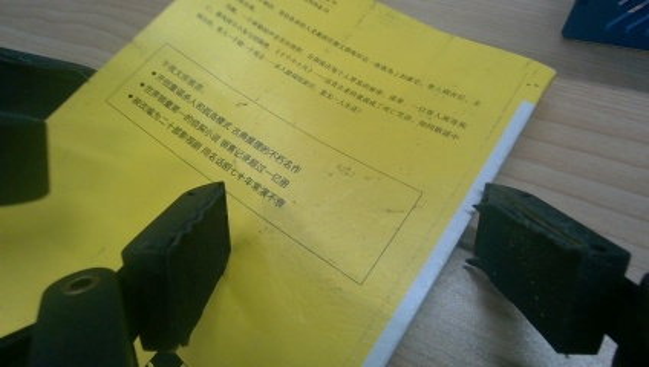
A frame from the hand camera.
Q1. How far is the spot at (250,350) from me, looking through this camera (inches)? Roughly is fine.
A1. The spot at (250,350) is at a depth of 3 inches.

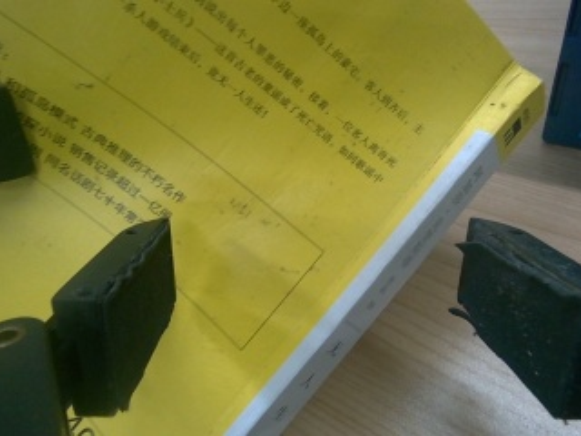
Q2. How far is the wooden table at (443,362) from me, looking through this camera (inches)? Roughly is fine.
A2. The wooden table at (443,362) is at a depth of 5 inches.

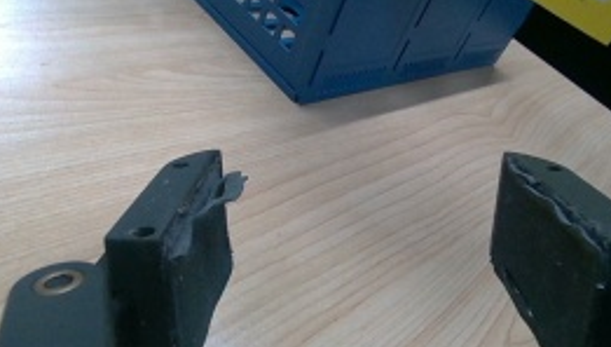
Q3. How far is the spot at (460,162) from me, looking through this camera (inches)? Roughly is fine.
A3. The spot at (460,162) is at a depth of 13 inches.

